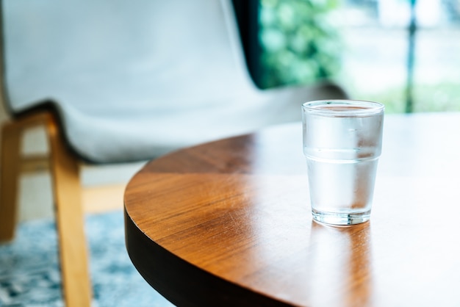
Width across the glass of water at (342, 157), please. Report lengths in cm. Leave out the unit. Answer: 6.9
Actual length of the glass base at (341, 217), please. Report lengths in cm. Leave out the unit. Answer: 5.5
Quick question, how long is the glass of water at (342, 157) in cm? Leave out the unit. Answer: 11.9
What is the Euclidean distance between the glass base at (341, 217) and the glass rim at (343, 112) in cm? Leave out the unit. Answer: 10.3
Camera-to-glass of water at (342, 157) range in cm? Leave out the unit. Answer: 81.0
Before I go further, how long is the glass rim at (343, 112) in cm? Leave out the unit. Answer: 8.1
